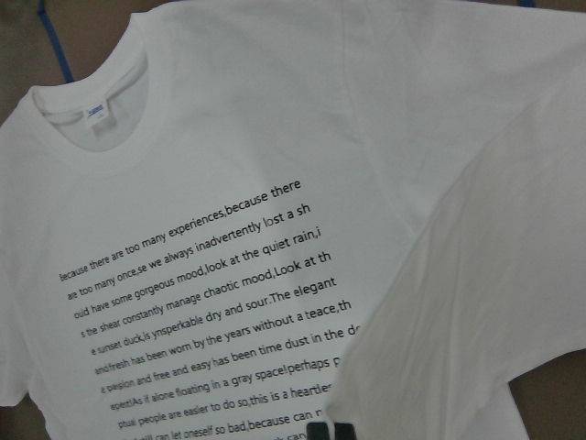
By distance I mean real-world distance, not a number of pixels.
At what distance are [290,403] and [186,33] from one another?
357mm

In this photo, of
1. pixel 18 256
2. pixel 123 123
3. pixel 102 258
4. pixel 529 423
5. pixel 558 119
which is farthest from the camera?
pixel 18 256

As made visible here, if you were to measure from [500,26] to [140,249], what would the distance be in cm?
37.4

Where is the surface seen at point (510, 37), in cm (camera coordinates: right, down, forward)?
(15.5, -13.0, 30.3)

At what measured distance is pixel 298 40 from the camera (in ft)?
1.154

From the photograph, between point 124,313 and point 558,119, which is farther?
point 124,313

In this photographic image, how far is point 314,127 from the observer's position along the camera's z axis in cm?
35.7

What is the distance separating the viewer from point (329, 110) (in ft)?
1.154

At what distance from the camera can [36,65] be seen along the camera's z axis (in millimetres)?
448

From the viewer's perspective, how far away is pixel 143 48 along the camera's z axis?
15.81 inches

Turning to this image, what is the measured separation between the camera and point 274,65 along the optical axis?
0.361 meters

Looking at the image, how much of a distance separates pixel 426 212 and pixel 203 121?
0.214m

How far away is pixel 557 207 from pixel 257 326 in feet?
0.880

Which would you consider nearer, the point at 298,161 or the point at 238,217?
the point at 298,161

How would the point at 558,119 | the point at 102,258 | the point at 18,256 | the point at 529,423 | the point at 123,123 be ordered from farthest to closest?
1. the point at 18,256
2. the point at 102,258
3. the point at 123,123
4. the point at 529,423
5. the point at 558,119

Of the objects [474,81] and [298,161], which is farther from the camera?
[298,161]

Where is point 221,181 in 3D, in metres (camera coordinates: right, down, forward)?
(-0.068, -0.034, 0.393)

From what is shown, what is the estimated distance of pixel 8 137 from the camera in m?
0.475

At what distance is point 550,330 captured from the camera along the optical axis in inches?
12.51

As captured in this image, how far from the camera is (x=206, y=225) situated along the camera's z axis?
1.329ft

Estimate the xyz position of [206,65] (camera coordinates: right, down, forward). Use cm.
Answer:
(-7.9, -13.8, 38.3)

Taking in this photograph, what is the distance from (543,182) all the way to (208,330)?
12.60 inches

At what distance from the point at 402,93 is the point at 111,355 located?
40.5 centimetres
